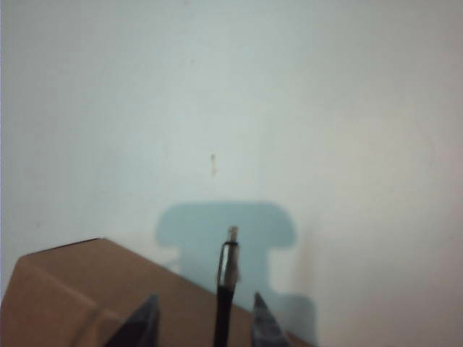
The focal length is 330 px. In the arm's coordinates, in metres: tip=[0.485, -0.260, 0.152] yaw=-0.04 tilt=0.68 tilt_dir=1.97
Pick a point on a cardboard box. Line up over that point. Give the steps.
Cardboard box: pixel (71, 294)
Spot straight below the gripper: (279, 255)
Gap right in the picture ≈ -0.083 m
Gap up in the picture ≈ -0.014 m
Picture right, in the arm's axes = (cos(yaw), sin(yaw)) = (cos(-0.04), sin(-0.04)) = (0.999, -0.040)
Picture up, in the arm's axes = (-sin(yaw), cos(yaw)) = (0.040, 0.999)
Move = gap right * picture right + gap up * picture up = -0.083 * (0.999, -0.040) + (-0.014) * (0.040, 0.999) = (-0.083, -0.011) m
Target = tip + move = (0.485, -0.260) + (-0.083, -0.011) = (0.402, -0.271) m
Length of the move = sqrt((-0.083)^2 + (-0.011)^2) = 0.084 m
Lined up before the move (within 0.02 m)? 0.084 >= 0.02, so no
